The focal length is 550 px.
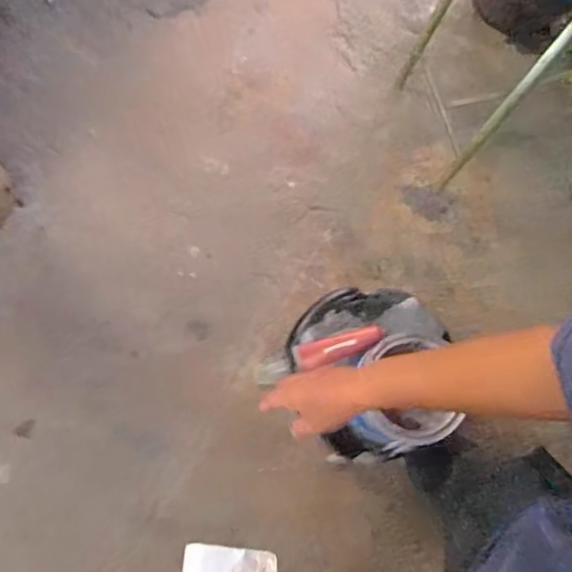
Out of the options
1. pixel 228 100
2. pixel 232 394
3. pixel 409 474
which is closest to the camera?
pixel 409 474

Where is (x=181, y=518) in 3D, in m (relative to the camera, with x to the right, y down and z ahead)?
(-0.279, 0.621, 1.482)

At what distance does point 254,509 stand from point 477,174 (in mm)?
1103

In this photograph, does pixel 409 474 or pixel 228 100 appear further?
pixel 228 100

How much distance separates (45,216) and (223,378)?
2.241 ft

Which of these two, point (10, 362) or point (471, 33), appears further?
point (471, 33)

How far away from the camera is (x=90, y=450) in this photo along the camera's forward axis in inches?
58.77

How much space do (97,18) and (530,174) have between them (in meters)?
1.391

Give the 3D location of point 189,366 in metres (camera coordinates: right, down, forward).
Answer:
(-0.262, 0.219, 1.506)

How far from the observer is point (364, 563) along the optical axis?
1.420m

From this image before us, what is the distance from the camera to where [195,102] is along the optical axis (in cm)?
169.0

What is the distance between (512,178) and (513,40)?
40.0cm

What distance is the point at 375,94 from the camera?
1.645m

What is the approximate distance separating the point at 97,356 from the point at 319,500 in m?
0.701

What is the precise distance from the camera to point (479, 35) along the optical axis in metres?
1.726

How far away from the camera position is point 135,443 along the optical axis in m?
1.490

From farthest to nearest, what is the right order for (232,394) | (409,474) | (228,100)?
(228,100), (232,394), (409,474)

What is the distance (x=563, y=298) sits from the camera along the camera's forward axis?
156.3cm

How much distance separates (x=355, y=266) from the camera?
155.1 centimetres

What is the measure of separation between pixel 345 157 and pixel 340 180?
7.4cm

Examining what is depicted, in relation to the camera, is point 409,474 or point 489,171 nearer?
point 409,474

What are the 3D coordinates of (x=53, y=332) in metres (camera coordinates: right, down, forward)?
(-0.610, 0.122, 1.455)

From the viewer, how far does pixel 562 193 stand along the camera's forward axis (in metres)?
1.626
